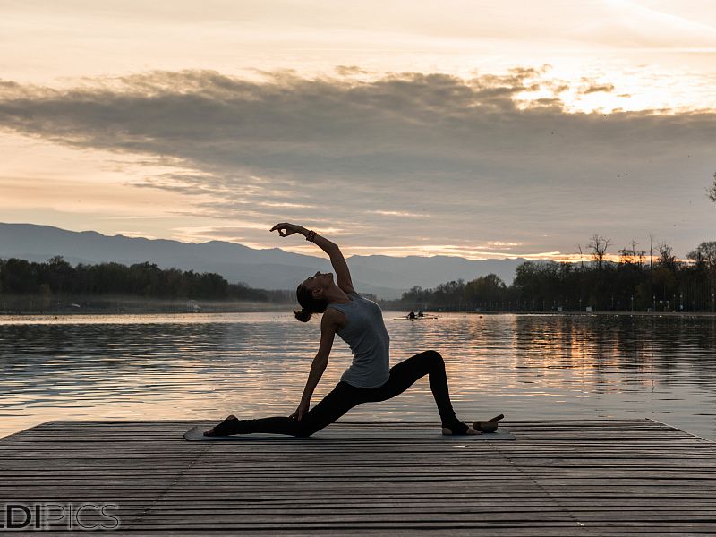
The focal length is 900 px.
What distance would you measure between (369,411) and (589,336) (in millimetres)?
45462

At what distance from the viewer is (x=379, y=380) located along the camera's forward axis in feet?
30.8

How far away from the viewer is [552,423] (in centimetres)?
1081

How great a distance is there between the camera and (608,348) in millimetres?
46474

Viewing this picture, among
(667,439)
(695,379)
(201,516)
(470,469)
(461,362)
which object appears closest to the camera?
(201,516)

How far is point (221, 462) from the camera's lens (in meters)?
8.44

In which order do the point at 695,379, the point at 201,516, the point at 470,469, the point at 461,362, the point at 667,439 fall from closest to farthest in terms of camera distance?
1. the point at 201,516
2. the point at 470,469
3. the point at 667,439
4. the point at 695,379
5. the point at 461,362

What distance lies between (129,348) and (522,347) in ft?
68.7

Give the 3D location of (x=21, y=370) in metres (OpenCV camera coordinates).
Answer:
(-11.52, 3.51, 31.04)

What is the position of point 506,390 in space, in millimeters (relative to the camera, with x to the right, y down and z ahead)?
(4008, 3307, 24279)

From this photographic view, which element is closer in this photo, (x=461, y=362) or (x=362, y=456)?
(x=362, y=456)

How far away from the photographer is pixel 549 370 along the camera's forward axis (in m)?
31.9

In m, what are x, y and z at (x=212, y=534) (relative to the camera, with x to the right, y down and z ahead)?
(-0.97, 1.78, 6.02)

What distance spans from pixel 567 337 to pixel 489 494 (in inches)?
2206

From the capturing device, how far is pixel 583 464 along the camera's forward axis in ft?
27.2

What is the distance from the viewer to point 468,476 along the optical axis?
7770 millimetres

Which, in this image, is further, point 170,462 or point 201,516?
point 170,462

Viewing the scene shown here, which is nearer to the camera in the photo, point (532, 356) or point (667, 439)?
point (667, 439)

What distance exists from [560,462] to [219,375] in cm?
2233

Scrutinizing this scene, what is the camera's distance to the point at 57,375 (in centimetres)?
2925

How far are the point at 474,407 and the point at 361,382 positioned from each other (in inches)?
460

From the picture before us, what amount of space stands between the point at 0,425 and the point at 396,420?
7.72 meters

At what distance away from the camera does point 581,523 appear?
20.5ft
